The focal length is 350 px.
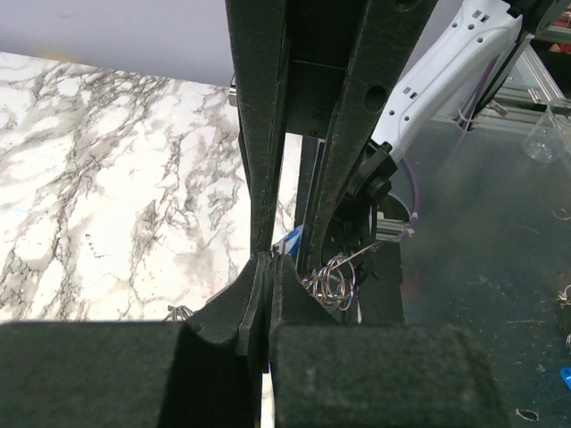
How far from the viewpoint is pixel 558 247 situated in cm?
55.0

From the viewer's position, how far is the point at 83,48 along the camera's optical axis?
26.69 inches

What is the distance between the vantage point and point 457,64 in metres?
0.382

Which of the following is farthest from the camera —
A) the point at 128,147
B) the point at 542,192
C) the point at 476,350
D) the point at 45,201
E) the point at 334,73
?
the point at 542,192

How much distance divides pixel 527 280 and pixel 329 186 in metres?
0.507

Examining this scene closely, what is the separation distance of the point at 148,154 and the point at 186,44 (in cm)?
24.8

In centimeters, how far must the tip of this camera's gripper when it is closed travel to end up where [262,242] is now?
0.9

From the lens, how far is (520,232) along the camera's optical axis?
55.9cm

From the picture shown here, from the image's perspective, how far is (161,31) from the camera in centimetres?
63.8

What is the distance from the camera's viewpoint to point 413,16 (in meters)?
0.106

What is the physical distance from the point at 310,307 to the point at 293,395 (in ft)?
0.193

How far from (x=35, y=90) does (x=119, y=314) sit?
469 millimetres

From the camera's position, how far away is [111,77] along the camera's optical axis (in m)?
0.660

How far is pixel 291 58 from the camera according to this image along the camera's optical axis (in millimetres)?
128

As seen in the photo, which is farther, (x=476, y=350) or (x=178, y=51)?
(x=178, y=51)

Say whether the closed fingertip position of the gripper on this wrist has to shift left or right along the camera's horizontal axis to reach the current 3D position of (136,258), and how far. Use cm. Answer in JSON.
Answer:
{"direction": "left", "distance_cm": 19.1}

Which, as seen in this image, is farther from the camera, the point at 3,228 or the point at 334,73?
the point at 3,228

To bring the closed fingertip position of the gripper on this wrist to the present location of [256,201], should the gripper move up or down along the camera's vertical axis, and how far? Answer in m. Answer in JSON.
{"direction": "up", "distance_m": 0.026}

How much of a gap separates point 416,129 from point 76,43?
66.2 centimetres

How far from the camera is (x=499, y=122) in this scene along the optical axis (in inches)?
28.52

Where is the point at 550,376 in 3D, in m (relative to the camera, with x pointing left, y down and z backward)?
(-0.326, 0.197, -0.430)

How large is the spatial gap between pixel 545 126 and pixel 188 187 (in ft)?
2.203

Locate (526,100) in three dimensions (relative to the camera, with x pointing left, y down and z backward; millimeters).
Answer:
(-547, -271, -793)

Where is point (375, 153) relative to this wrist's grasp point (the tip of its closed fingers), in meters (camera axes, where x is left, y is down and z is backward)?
(-0.106, -0.093, -0.252)

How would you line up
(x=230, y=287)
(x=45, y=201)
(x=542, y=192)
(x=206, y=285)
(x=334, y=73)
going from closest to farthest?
(x=230, y=287) < (x=334, y=73) < (x=206, y=285) < (x=45, y=201) < (x=542, y=192)

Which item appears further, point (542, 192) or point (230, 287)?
point (542, 192)

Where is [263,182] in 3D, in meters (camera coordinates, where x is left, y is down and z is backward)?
(0.010, -0.014, -0.141)
